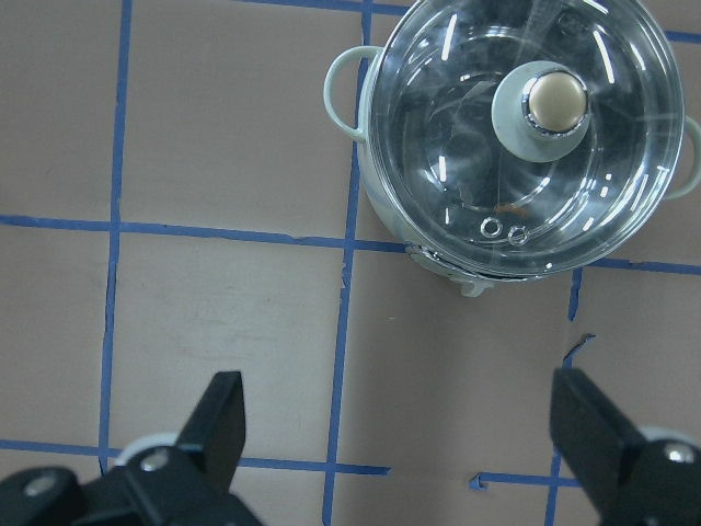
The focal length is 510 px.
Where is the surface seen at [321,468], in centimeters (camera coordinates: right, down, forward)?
(-3.3, 20.9, 52.1)

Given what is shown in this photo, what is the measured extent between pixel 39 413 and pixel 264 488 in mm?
240

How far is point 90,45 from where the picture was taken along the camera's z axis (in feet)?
1.689

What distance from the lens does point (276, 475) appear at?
1.701 feet

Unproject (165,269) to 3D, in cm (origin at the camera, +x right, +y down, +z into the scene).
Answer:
(-19.1, 0.4, 51.8)

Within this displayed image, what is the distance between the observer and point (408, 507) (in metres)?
0.522

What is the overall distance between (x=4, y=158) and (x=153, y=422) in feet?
1.009

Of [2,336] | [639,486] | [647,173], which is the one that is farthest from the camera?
[2,336]

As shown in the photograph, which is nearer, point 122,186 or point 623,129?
point 623,129

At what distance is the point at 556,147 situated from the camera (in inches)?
13.09

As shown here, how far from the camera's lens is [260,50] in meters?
0.522

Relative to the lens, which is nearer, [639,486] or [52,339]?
[639,486]

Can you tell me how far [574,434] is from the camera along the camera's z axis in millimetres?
131

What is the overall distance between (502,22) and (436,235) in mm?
161

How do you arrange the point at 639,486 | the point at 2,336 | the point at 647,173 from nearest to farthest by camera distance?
1. the point at 639,486
2. the point at 647,173
3. the point at 2,336

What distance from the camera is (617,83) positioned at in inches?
14.37

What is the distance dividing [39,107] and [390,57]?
0.378 metres

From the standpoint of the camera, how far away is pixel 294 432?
52.1 cm

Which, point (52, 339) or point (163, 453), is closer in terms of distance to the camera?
point (163, 453)

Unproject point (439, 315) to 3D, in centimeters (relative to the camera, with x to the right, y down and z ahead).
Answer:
(9.0, 5.2, 52.6)

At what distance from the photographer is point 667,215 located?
536 mm

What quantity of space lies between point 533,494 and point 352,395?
0.215 m

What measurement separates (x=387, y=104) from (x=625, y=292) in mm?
342
